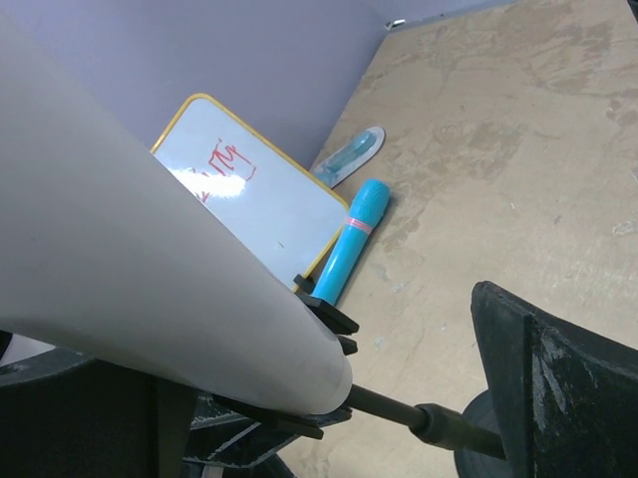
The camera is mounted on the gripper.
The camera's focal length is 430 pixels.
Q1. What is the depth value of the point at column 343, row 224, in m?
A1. 0.606

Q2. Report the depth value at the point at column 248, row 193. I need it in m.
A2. 0.608

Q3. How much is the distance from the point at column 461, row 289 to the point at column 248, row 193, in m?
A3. 0.315

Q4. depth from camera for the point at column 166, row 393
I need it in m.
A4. 0.110

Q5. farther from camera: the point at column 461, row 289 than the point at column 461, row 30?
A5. no

